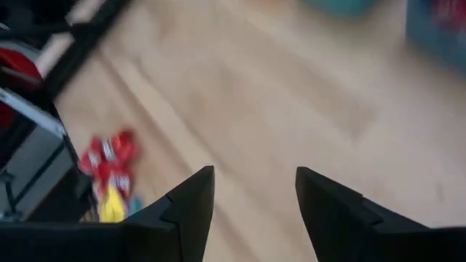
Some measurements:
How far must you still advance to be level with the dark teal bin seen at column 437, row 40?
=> 15.4 centimetres forward.
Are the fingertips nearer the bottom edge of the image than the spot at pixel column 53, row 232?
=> No.
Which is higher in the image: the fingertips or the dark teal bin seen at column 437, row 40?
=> In the image, the dark teal bin seen at column 437, row 40 appears higher than the fingertips.
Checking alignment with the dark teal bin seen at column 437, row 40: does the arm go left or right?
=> Right, that's it.
